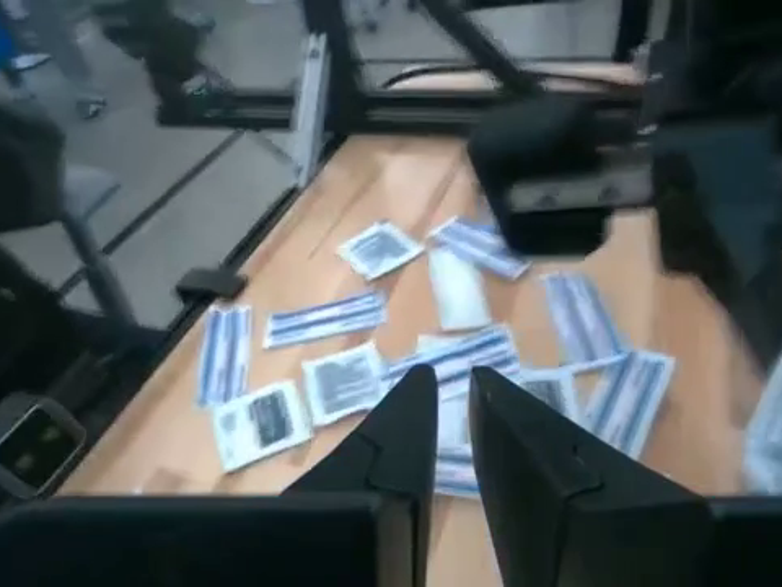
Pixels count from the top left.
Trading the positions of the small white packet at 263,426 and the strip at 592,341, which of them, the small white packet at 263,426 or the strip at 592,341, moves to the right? the small white packet
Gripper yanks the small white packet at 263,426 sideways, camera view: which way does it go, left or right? right
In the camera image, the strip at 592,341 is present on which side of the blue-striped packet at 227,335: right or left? right
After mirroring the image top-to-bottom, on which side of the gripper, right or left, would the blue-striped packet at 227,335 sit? left
